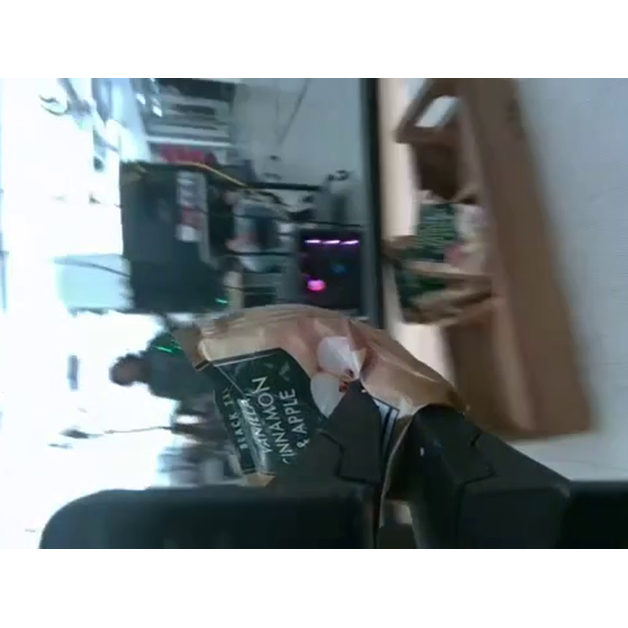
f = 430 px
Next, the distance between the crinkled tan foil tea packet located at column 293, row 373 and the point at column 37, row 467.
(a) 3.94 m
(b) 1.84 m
(a)

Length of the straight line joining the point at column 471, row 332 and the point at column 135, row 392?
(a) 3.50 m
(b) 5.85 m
(a)

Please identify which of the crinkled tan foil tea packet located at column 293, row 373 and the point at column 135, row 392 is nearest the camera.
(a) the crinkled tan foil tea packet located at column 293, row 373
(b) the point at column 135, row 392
(a)

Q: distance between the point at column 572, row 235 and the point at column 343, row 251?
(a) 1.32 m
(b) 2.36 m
(b)

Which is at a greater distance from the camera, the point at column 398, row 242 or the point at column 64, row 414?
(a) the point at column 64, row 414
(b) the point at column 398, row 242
(a)

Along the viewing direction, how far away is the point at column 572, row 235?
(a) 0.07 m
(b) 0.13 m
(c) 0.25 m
(c)

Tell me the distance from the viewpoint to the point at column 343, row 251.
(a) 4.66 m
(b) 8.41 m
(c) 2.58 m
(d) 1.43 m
(c)

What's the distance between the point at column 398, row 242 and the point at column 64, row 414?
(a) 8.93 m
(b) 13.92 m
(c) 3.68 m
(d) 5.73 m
(c)

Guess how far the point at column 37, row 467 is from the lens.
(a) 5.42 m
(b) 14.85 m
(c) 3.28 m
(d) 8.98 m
(c)

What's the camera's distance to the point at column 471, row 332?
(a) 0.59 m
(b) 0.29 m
(b)

